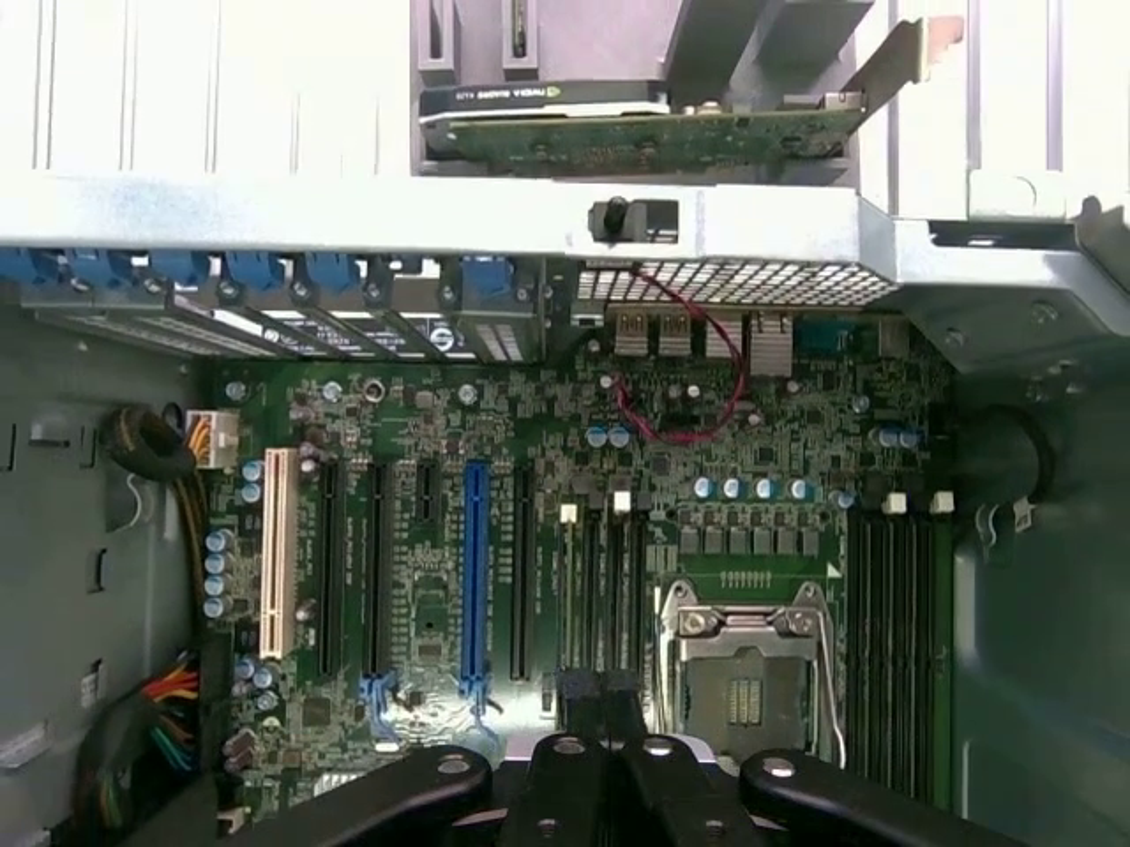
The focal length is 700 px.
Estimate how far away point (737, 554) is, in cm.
30.1
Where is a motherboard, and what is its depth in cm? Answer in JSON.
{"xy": [442, 537], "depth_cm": 30.0}
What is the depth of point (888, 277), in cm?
16.6
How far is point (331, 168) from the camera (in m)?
0.32
